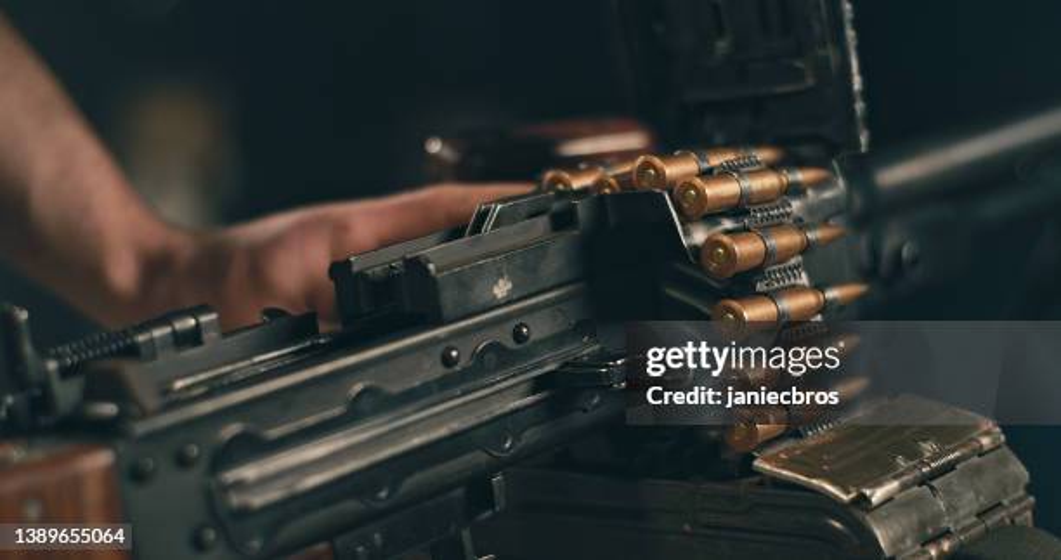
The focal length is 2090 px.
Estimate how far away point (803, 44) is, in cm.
100.1
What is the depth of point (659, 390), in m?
0.856
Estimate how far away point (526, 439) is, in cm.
82.0
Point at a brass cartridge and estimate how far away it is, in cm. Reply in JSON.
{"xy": [741, 189], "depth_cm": 87.6}
